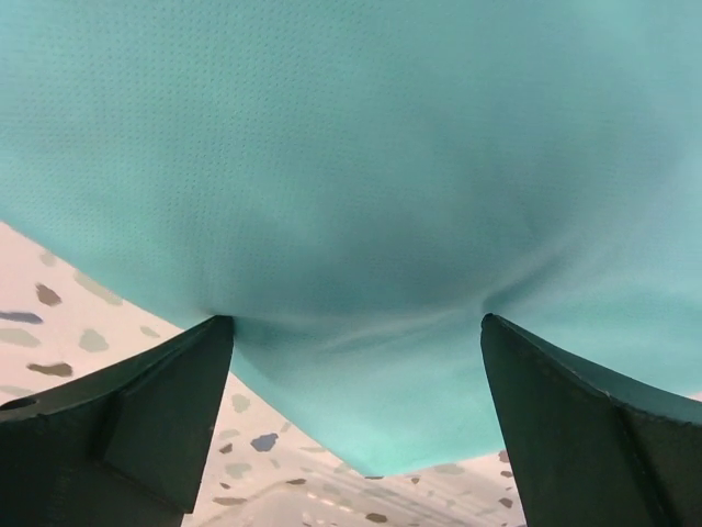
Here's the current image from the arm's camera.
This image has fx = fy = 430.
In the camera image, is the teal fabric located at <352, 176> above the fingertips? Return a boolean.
true
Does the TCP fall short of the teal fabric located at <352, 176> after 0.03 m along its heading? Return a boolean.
false
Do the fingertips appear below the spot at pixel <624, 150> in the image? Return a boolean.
true
